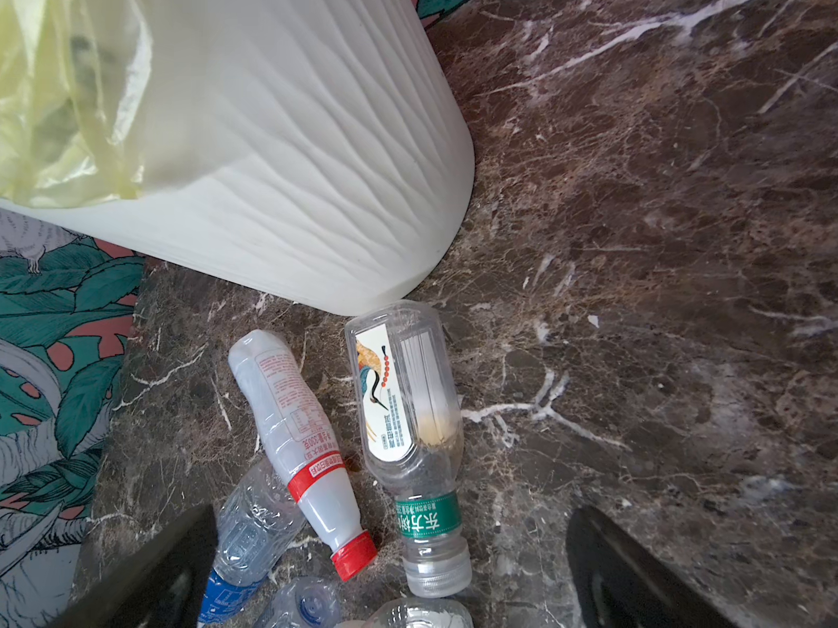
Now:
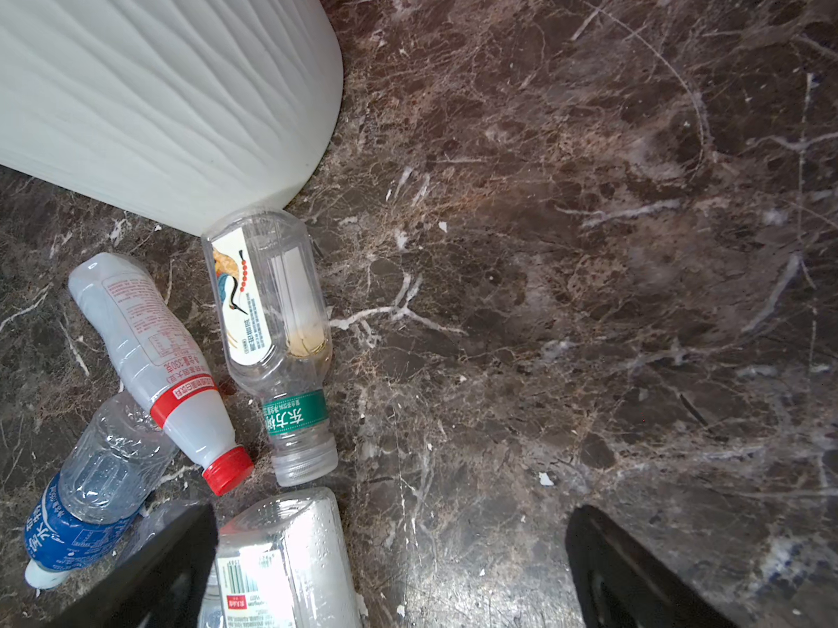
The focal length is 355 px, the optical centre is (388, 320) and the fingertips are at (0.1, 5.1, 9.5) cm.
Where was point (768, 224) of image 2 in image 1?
out of view
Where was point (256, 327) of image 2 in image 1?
[396, 425]
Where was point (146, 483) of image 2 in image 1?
[277, 551]
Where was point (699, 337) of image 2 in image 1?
out of view
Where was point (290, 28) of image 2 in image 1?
[436, 139]
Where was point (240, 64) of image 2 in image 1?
[394, 179]
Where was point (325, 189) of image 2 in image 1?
[455, 273]
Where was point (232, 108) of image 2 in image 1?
[382, 216]
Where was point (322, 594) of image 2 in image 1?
out of view
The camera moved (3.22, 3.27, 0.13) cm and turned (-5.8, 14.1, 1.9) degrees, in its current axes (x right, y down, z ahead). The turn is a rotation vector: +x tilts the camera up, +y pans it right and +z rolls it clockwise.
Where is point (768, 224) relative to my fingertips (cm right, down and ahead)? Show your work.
In image 1: out of view, so can't triangulate
Depth by eye ≈ 17.8 cm
Right of the camera ≈ 19.1 cm
Down from the camera ≈ -4.5 cm
Offset = (right, down, depth) − fingertips = (19.1, -4.5, 17.8) − (0.1, 5.1, 9.5) = (19.0, -9.6, 8.3) cm
Between the fingers? no
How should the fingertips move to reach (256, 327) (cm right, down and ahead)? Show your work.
In image 1: (396, 425)
Lens distortion: small, but non-square pixels can throw off triangulation
Depth by eye ≈ 21.0 cm
Right of the camera = (x − centre x) × depth / focal length = (256 − 388) × 21.0 / 355 = -7.8 cm
Down from the camera = (y − centre y) × depth / focal length = (327 − 320) × 21.0 / 355 = 0.4 cm
Offset = (right, down, depth) − fingertips = (-7.8, 0.4, 21.0) − (0.1, 5.1, 9.5) = (-7.9, -4.7, 11.5) cm
Between the fingers? no
